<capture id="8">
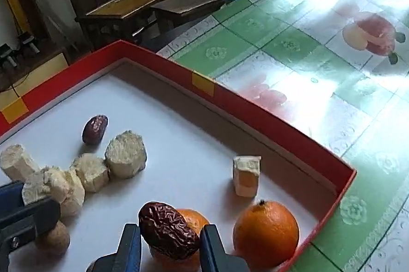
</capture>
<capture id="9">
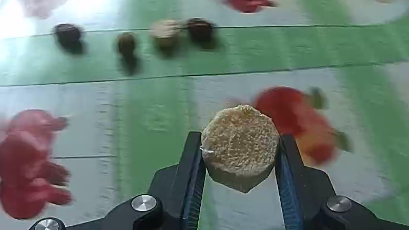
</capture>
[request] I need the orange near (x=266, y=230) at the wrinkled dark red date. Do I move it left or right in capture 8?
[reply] left
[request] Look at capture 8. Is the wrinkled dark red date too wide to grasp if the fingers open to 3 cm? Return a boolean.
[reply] False
